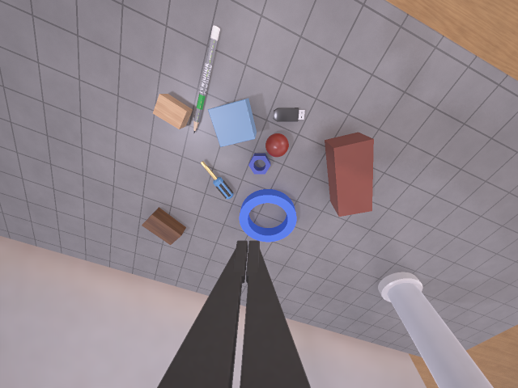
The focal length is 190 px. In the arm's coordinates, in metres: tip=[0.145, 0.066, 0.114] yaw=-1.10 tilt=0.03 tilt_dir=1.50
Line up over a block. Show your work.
Block: pixel (233, 122)
Spot straight below the gripper: (259, 158)
Offset right in the image ≈ -0.033 m
Offset up in the image ≈ 0.061 m
Image right, in the arm's axes = (cos(yaw), sin(yaw)) = (cos(-1.10), sin(-1.10)) = (0.454, -0.891)
Image up, in the arm's axes = (-sin(yaw), cos(yaw)) = (0.891, 0.454)
Move = offset right × image right + offset up × image up = -0.033 × (0.454, -0.891) + 0.061 × (0.891, 0.454) = (0.039, 0.057) m
New position = tip + move = (0.145, 0.066) + (0.039, 0.057) = (0.184, 0.123) m
Length of the move = √(0.039² + 0.057²) = 0.069 m
Already lined up (within 0.02 m)? 0.069 ≥ 0.02, so no
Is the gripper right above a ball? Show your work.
Ball: pixel (277, 145)
Spot straight below the gripper: (259, 158)
Offset right in the image ≈ 0.027 m
Offset up in the image ≈ 0.027 m
Image right, in the arm's axes = (cos(yaw), sin(yaw)) = (cos(-1.10), sin(-1.10)) = (0.454, -0.891)
Image up, in the arm's axes = (-sin(yaw), cos(yaw)) = (0.891, 0.454)
Move = offset right × image right + offset up × image up = 0.027 × (0.454, -0.891) + 0.027 × (0.891, 0.454) = (0.036, -0.012) m
New position = tip + move = (0.145, 0.066) + (0.036, -0.012) = (0.181, 0.054) m
Length of the move = √(0.036² + (-0.012)²) = 0.038 m
Lined up (within 0.02 m)? 0.038 ≥ 0.02, so no
